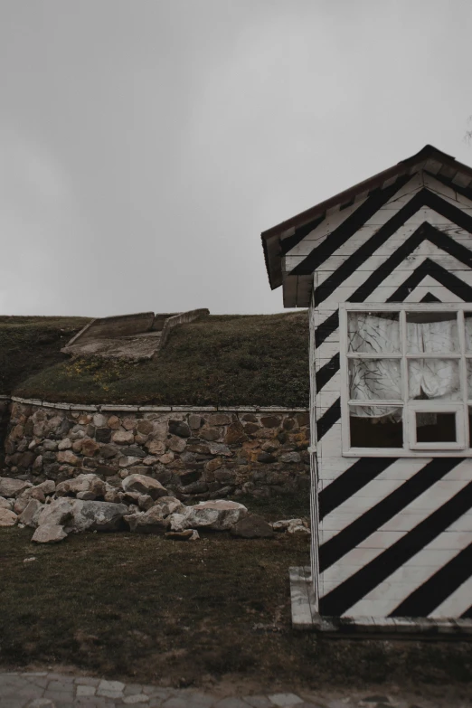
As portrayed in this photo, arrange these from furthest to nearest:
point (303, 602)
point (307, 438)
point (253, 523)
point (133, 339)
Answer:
point (133, 339), point (307, 438), point (253, 523), point (303, 602)

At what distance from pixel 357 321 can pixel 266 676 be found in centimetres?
292

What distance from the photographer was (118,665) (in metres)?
3.94

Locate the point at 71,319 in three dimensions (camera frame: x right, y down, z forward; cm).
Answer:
(-624, -131, 2100)

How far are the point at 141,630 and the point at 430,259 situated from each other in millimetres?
4084

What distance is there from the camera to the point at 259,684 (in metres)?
3.68

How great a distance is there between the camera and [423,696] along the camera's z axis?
352cm

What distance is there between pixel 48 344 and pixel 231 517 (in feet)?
37.3

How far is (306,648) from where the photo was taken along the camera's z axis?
419 cm

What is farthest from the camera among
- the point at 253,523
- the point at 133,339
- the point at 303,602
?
the point at 133,339

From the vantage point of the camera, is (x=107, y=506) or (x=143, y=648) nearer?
(x=143, y=648)

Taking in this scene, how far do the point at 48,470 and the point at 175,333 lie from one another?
17.9 feet

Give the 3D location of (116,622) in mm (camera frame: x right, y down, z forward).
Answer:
(-1031, 2311, 4750)

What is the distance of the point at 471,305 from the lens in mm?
4867

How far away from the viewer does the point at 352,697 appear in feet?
11.5

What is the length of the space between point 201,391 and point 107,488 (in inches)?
127

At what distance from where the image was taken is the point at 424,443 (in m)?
4.71

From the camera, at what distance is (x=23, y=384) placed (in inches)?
561

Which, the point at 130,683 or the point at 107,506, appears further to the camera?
the point at 107,506

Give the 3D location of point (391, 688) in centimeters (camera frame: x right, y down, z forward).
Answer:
(101, 219, 361)

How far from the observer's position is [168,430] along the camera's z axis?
11281 mm

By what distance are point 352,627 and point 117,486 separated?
6907 mm

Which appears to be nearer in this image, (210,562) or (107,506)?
(210,562)
